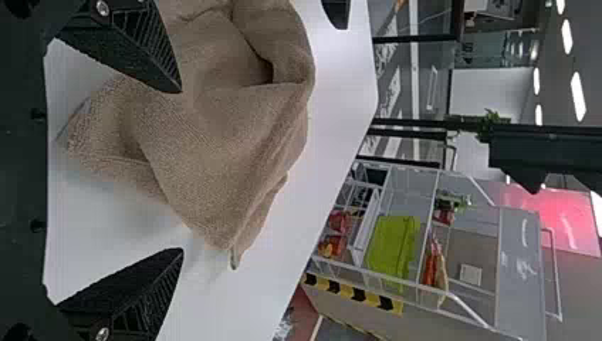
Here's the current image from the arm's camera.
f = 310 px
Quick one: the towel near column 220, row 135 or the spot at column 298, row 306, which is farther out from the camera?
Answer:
The spot at column 298, row 306
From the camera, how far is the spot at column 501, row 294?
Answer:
Around 150 cm
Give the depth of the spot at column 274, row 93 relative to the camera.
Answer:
Around 29 cm
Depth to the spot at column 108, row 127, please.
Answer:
Around 24 cm
